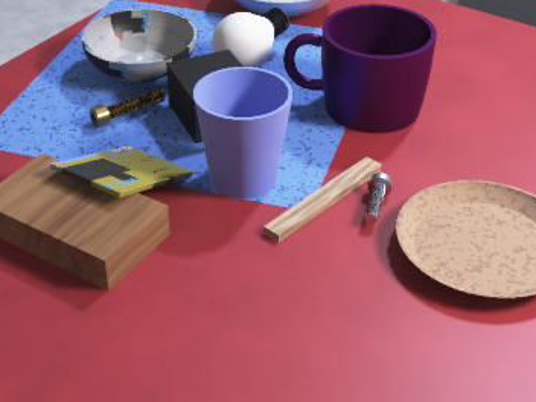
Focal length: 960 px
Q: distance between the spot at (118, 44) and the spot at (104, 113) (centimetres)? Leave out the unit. 12.8
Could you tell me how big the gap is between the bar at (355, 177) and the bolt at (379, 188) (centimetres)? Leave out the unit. 0.8
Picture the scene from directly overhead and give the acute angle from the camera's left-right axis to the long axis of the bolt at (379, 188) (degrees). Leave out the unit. 76
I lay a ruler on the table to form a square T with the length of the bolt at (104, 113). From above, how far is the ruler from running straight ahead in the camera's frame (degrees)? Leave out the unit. 34
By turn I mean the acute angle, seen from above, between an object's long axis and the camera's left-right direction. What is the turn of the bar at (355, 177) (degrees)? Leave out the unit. 47
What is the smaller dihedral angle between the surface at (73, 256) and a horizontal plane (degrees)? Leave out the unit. 89
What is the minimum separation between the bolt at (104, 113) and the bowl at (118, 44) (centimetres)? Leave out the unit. 1.4
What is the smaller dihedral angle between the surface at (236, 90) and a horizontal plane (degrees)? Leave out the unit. 82
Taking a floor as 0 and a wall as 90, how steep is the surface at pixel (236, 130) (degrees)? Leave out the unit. 82
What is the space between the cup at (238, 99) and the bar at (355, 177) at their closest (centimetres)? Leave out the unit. 3.1
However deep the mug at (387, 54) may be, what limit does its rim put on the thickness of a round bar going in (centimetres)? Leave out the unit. 8.8
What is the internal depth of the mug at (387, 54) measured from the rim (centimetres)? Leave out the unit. 7.4
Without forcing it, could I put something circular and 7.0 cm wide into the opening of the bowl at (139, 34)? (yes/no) Yes.
